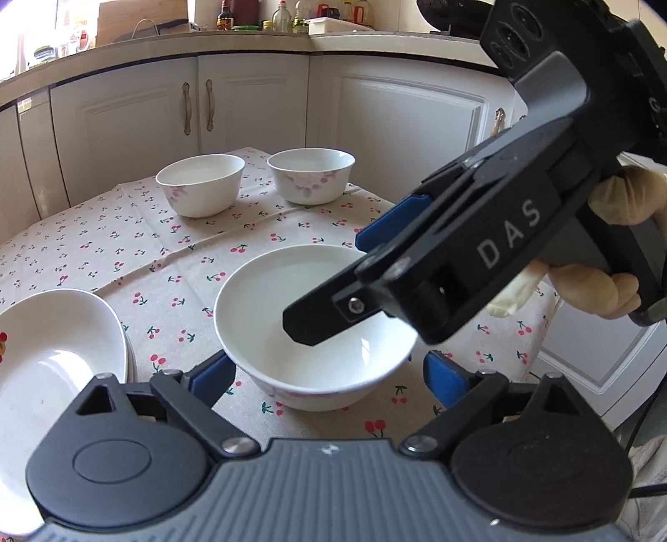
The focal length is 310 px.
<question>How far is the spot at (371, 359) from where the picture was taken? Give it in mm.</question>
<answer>168 mm</answer>
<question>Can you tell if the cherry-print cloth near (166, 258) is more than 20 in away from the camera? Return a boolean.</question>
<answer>false</answer>
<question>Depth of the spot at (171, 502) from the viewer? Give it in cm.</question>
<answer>3.8 cm</answer>
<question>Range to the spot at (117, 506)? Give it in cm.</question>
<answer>3.3 cm</answer>
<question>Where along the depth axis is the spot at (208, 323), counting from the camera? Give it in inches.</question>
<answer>8.4 in</answer>
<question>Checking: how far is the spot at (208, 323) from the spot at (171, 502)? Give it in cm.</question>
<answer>18.6 cm</answer>
